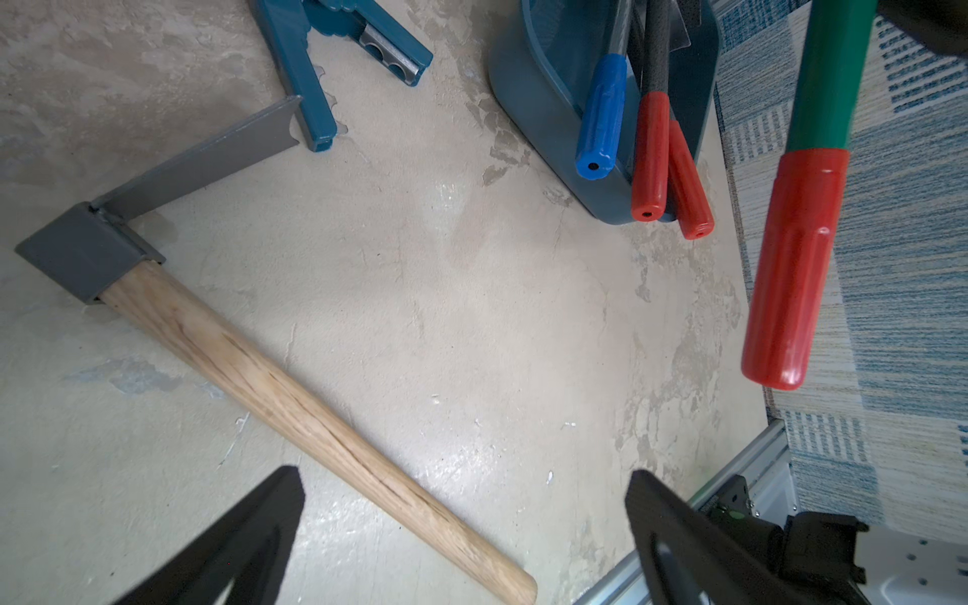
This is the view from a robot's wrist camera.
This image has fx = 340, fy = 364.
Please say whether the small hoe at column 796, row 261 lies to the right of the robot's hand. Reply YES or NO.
YES
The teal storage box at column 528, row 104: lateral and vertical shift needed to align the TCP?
right: 0.051 m, up: 0.093 m
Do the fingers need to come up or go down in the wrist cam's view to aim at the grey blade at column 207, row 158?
up
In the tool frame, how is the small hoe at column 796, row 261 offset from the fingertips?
right: 0.168 m, up: 0.024 m, forward: 0.099 m
